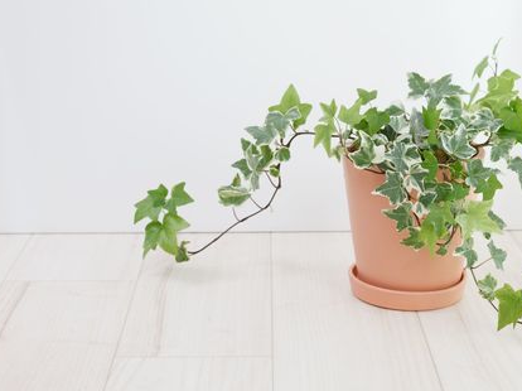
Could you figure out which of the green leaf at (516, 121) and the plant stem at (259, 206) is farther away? plant stem
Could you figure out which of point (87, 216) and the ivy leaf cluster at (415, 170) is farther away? point (87, 216)
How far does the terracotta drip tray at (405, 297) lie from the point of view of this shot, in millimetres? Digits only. 1539
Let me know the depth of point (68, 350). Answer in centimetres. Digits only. 147.4
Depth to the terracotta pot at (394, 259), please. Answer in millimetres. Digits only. 1529
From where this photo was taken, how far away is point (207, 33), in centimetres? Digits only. 167.1
